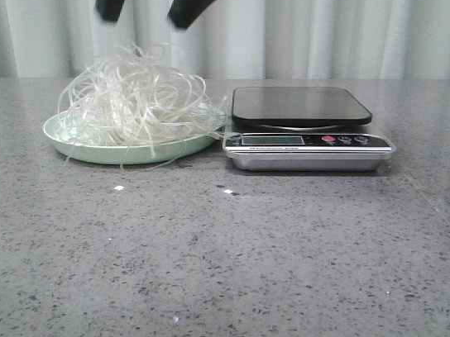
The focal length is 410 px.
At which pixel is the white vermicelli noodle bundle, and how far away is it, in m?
(116, 100), 0.346 m
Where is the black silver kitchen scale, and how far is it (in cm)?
(296, 128), 37.9 cm
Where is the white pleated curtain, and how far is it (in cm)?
(21, 33), 73.5 cm
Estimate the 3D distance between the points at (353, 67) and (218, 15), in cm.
28.5
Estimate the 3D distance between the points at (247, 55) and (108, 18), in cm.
43.9
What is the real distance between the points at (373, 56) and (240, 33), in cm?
27.0
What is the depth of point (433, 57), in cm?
81.1
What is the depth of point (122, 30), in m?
0.74
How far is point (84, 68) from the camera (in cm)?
82.2
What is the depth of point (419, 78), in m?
0.83
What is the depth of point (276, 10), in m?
0.79
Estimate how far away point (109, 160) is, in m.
0.35
